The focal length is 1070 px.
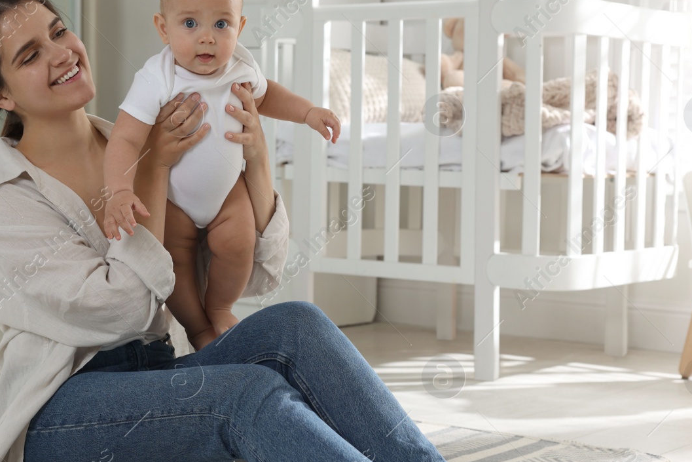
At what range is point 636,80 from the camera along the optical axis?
288 cm

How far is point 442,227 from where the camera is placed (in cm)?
321

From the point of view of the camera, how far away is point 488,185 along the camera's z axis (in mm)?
2427

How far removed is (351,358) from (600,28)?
145cm

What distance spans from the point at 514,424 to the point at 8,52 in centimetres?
115

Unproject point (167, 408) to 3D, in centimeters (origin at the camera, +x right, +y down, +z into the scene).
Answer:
(-20, 20, 119)

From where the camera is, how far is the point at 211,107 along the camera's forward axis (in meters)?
1.43

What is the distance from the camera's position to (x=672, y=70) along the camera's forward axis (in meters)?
2.87

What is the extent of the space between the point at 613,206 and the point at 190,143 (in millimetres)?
1483

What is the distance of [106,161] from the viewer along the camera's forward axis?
52.3 inches

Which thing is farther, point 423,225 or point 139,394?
point 423,225

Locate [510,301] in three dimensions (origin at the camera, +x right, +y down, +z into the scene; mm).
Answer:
(486, 207, 3162)

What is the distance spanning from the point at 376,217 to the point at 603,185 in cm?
91

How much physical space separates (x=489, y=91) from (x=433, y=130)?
8.5 inches

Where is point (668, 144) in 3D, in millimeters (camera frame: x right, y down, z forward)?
(841, -225, 2814)

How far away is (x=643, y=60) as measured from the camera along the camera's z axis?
2.70 metres

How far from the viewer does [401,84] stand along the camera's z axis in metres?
2.97

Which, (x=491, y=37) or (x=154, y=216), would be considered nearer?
(x=154, y=216)

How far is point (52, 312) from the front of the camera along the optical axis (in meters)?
1.29

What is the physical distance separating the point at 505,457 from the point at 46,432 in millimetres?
761
